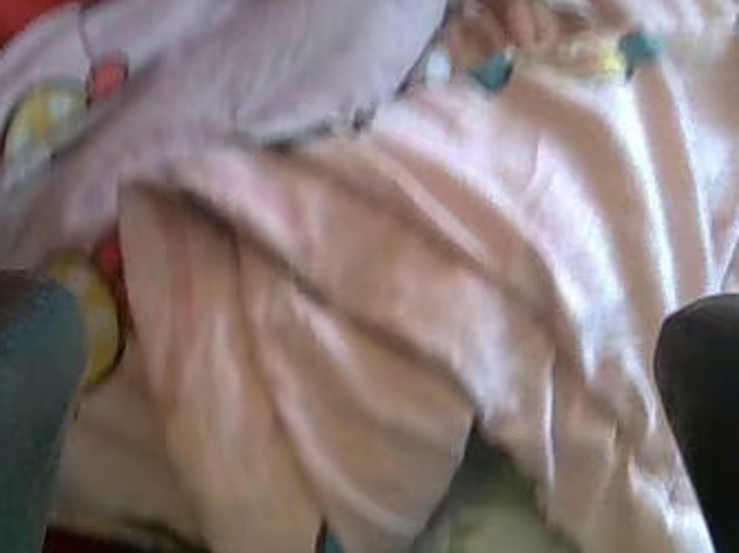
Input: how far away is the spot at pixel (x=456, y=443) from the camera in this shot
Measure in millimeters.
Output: 382 mm or so.
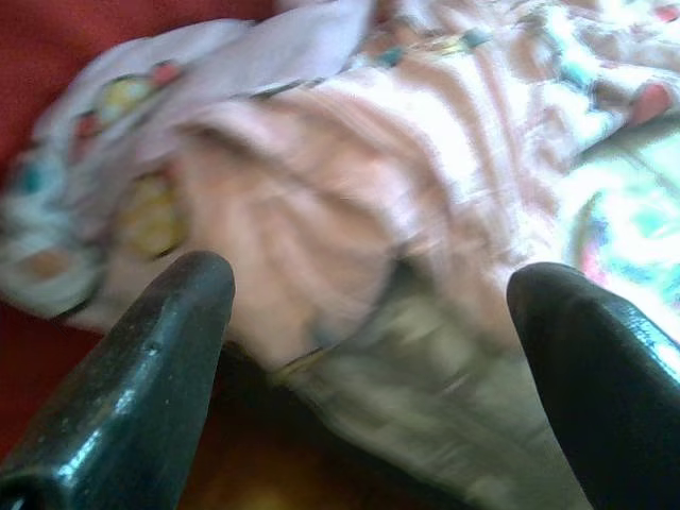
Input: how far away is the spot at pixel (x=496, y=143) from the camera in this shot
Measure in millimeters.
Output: 353 mm or so.
